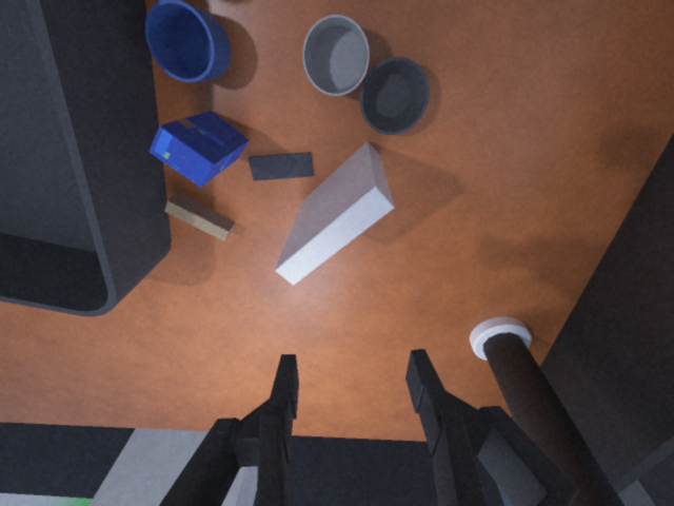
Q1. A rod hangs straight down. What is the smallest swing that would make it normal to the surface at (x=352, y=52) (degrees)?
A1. 0

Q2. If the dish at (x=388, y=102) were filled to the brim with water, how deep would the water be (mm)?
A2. 24

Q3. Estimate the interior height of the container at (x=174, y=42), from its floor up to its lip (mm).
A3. 41

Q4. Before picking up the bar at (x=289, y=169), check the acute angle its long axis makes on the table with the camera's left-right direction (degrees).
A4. 5

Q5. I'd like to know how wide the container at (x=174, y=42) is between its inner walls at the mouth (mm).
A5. 54

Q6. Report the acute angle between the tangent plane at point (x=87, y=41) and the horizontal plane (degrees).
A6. 90

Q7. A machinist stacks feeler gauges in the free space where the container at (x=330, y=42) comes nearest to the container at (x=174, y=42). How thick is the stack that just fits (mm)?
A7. 78

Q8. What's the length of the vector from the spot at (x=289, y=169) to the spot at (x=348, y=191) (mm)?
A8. 133

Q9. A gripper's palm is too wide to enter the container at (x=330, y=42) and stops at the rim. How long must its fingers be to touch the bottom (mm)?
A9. 33

